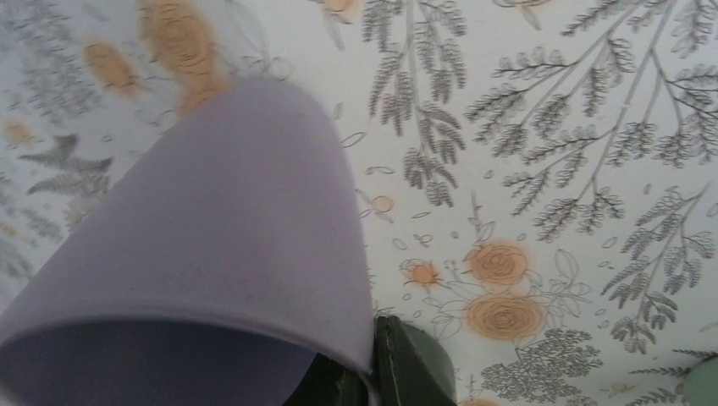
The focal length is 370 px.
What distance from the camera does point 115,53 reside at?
153mm

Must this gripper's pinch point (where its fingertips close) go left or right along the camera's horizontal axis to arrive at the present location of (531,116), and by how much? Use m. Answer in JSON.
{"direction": "right", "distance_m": 0.062}

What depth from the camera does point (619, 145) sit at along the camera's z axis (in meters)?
0.14

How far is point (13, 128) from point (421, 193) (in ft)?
0.70

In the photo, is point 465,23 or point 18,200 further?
point 18,200

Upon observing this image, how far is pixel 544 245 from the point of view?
0.554 ft

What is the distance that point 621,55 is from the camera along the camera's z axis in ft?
0.39

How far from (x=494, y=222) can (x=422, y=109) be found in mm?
63

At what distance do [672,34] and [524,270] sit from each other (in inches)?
4.33

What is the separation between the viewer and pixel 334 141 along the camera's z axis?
0.15 meters

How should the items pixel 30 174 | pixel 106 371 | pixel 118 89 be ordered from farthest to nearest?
pixel 30 174
pixel 118 89
pixel 106 371

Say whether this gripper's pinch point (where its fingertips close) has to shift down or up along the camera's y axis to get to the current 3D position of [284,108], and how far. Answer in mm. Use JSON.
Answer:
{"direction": "up", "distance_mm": 67}

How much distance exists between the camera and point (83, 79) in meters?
0.16

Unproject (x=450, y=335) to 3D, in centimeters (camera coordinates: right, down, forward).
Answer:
(5.4, 8.1, 22.1)

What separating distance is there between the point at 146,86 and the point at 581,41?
0.17m

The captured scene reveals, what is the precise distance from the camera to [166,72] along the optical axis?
15.4 cm

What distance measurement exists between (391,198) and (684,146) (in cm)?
11.2

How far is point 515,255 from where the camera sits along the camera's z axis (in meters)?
0.17

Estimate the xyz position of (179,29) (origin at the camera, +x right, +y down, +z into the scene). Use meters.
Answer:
(-0.070, -0.067, 0.142)

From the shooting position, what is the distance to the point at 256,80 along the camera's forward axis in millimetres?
146

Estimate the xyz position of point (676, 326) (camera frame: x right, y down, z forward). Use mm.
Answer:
(159, 63, 183)

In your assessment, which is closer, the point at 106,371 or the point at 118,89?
the point at 106,371

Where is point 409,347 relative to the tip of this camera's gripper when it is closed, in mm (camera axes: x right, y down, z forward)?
(8, -6, -24)

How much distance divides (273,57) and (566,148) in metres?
0.12

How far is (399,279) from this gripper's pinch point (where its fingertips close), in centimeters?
10.7

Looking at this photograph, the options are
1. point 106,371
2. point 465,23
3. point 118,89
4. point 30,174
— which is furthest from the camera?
point 30,174
